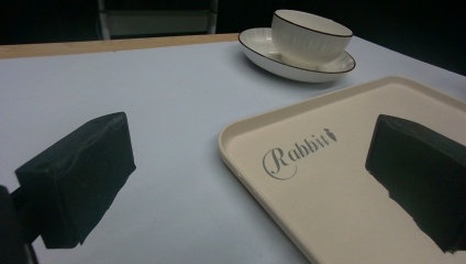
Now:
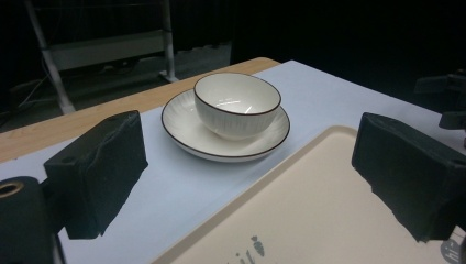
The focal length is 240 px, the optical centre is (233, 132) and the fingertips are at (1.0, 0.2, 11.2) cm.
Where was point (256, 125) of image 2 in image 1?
[330, 48]
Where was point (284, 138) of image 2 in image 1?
[350, 69]
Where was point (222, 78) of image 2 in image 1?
[297, 13]
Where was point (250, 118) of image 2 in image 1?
[326, 38]
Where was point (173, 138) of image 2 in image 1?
[249, 50]
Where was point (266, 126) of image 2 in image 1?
[336, 55]
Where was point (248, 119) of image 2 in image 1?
[325, 39]
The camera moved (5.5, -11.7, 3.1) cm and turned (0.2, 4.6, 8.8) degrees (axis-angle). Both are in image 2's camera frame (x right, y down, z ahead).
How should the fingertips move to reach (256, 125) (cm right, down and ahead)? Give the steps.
In image 1: (330, 48)
Lens distortion: small
With the camera's turn undone = (330, 48) rotated by (-0.2, -4.6, -8.8) degrees = (295, 39)
Parallax in y = 39 - 125 = -86 px
Pixels from centre = 39 - 132 = -93 px
Depth = (focal length · move down - pixels from centre · move ahead) / parallax = (240 · (-11.7) - (-93) · 3.1) / (-86) = (-2808 - (-288.3)) / (-86) = -2519.7 / (-86) = 29.3 cm
Right of the camera = (x - centre x) · depth / focal length = (256 - 233) · 29.3 / 240 = 2.8 cm
Down from the camera = (y - centre y) · depth / focal length = (125 - 132) · 29.3 / 240 = -0.9 cm
Offset = (right, down, depth) - fingertips = (2.8, -0.9, 29.3) - (1.0, 0.2, 11.2) = (1.8, -1.1, 18.1) cm
Is that point where the fingertips would close? no
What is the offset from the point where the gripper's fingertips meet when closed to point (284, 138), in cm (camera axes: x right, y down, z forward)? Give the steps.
In image 1: (350, 69)
Lens distortion: small
With the camera's turn undone = (350, 69) rotated by (-0.2, -4.6, -8.8) degrees = (317, 57)
Parallax in y = 57 - 138 = -81 px
Pixels from centre = 57 - 132 = -75 px
Depth = (focal length · move down - pixels from centre · move ahead) / parallax = (240 · (-11.7) - (-75) · 3.1) / (-81) = (-2808 - (-232.5)) / (-81) = -2575.5 / (-81) = 31.8 cm
Right of the camera = (x - centre x) · depth / focal length = (284 - 233) · 31.8 / 240 = 6.8 cm
Down from the camera = (y - centre y) · depth / focal length = (138 - 132) · 31.8 / 240 = 0.8 cm
Offset = (right, down, depth) - fingertips = (6.8, 0.8, 31.8) - (1.0, 0.2, 11.2) = (5.8, 0.6, 20.6) cm
Is that point where the fingertips would close? no
